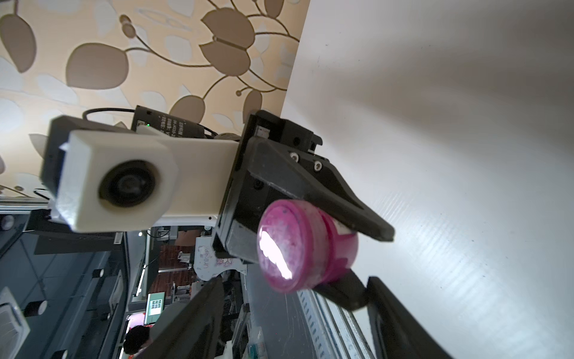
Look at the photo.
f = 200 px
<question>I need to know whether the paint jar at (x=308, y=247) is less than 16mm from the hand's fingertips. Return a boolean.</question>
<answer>false</answer>
